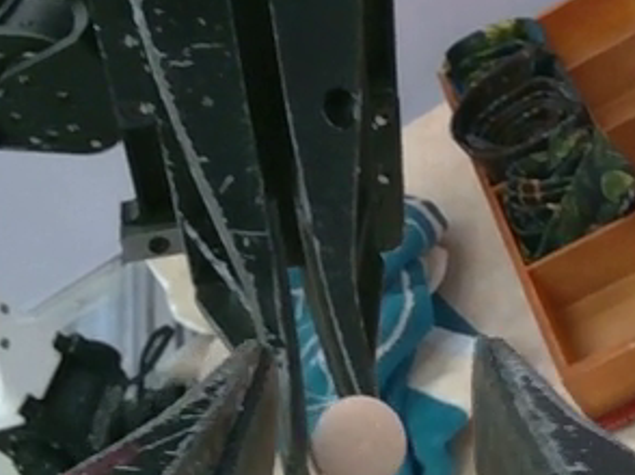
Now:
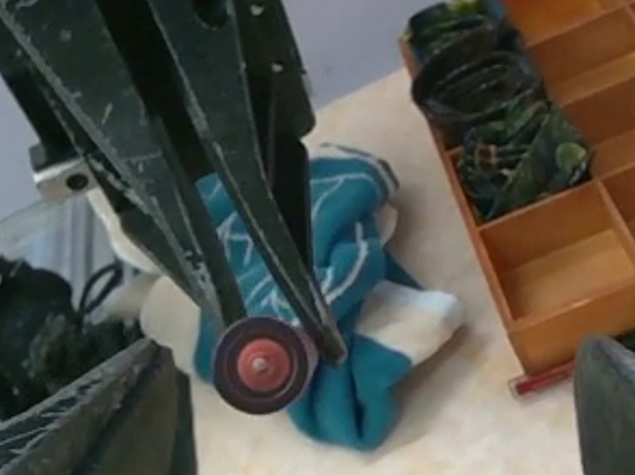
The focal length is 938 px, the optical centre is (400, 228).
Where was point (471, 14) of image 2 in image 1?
[510, 39]
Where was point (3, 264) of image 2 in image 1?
[61, 341]
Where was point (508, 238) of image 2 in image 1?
[558, 275]
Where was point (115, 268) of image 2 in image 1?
[169, 330]
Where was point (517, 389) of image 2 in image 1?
hidden
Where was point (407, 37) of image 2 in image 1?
[445, 71]
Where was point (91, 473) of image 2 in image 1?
on the gripper
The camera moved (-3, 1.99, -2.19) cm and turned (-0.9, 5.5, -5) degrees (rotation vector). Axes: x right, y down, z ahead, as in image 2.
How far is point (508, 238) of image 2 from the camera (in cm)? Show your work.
Same point in image 1: (558, 275)
Lens distortion: small
Without the rotation = (558, 275) rotated by (0.9, -5.5, 5) degrees = (463, 269)
Disparity in x = 463 - 508 = -45 px
Pixels from centre = 463 - 400 = 63 px
Depth = (focal length * move right - pixels from centre * move ahead) / disparity = (938 * (-3) - 63 * (-2.19)) / (-45) = (-2814 - (-137.97)) / (-45) = -2676.03 / (-45) = 59.5 cm
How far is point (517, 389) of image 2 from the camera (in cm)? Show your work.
Same point in image 1: hidden, so can't triangulate
Depth by eye ~ 55.7 cm
